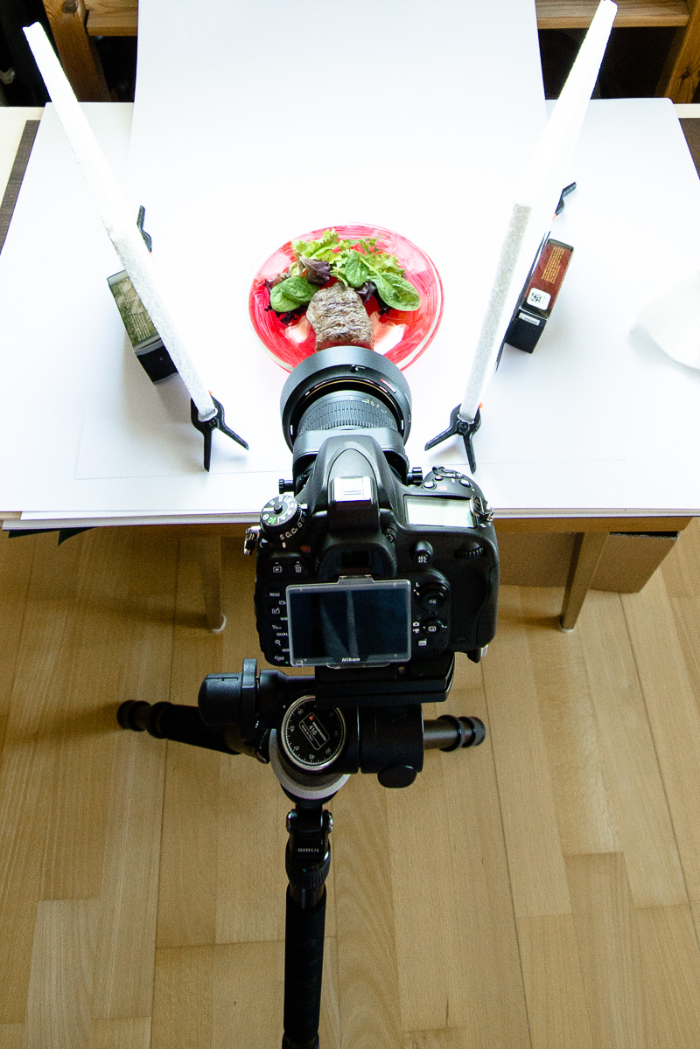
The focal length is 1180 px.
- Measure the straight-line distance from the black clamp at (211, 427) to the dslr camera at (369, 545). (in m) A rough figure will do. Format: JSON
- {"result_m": 0.29}
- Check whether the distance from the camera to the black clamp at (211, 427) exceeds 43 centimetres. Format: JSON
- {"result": true}
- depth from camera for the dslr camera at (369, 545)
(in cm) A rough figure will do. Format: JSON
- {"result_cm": 76}
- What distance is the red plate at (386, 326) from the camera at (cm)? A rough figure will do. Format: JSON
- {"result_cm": 107}
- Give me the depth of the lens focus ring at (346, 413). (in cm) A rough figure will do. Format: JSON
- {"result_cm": 88}
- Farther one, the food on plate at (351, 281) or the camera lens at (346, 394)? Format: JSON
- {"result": "food on plate"}
